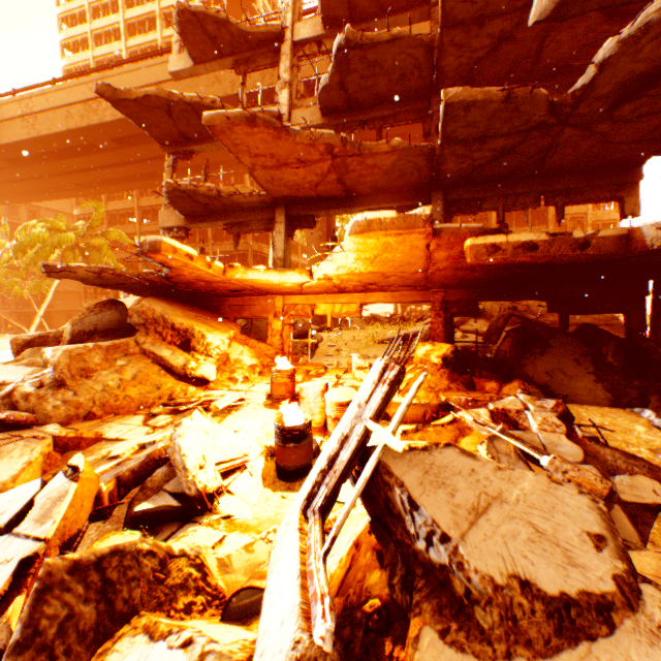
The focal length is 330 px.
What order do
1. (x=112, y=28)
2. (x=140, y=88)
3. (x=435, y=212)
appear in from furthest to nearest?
(x=112, y=28), (x=140, y=88), (x=435, y=212)

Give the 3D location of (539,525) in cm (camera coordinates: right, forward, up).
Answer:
(139, 219, -129)

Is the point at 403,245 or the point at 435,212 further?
the point at 435,212

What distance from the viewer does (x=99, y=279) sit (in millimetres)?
9094

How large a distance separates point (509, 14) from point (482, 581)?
35.5 ft

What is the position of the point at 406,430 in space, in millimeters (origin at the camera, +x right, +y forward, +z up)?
(1218, 5301, -1599)

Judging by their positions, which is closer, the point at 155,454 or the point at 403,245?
the point at 155,454

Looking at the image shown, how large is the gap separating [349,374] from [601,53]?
8.01 meters

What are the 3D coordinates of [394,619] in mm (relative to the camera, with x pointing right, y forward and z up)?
(385, 2004, -1750)

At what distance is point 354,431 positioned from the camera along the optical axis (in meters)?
2.47

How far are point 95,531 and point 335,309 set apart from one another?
7837 millimetres

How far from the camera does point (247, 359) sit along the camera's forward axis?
971 centimetres

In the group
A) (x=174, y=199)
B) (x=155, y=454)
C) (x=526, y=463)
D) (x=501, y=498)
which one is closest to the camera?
(x=501, y=498)

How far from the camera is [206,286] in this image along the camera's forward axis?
9.70 metres

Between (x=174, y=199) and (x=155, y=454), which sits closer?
(x=155, y=454)

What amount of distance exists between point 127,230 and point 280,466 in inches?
1818

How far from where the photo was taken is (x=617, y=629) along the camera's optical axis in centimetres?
177

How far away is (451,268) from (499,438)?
4.19 metres

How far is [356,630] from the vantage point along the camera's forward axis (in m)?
1.91

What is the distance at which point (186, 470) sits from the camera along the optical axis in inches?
150

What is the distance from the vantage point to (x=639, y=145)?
7547 millimetres

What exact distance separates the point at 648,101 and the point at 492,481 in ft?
26.8

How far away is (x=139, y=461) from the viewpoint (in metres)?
4.33
